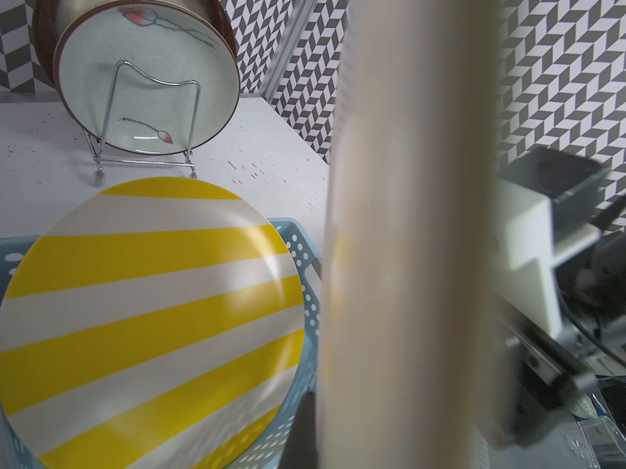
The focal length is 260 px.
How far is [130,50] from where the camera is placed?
0.863 feet

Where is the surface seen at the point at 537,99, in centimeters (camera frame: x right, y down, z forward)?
(45.0, -25.5, 55.3)

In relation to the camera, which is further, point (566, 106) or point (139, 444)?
point (566, 106)

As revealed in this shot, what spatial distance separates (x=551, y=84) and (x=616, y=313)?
55.5 cm

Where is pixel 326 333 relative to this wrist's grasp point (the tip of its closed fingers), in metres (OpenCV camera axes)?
(0.007, -0.024, -0.009)

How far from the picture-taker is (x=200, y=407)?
0.683ft

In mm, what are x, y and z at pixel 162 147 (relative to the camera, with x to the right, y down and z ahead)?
(-212, -115, 370)

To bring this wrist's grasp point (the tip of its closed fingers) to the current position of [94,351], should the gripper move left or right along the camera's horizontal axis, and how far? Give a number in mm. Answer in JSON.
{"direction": "left", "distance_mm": 149}

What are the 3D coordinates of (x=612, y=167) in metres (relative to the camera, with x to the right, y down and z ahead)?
(0.608, -0.130, 0.558)

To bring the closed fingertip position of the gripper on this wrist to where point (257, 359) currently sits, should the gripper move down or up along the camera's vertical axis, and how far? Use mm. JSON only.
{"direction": "down", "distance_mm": 64}

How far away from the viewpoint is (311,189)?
24.89 inches

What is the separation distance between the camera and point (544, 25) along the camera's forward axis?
507 mm

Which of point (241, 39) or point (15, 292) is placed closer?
point (15, 292)

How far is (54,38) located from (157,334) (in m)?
0.275

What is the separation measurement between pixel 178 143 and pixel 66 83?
0.446ft

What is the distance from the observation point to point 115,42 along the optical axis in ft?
0.826

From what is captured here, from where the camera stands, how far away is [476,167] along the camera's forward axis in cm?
6.4

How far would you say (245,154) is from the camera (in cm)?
55.3

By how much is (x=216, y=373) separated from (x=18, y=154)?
32.7cm

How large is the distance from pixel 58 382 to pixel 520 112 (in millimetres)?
792

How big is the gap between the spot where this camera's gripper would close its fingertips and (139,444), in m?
0.166

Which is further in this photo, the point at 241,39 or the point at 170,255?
the point at 241,39

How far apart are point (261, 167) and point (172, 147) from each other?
0.681 feet

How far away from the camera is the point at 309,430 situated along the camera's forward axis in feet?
0.232

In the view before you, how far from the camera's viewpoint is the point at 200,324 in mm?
232

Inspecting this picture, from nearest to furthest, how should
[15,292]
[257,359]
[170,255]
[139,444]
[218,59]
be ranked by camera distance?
[15,292], [139,444], [170,255], [257,359], [218,59]

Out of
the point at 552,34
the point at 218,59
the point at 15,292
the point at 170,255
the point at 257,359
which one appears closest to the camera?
the point at 15,292
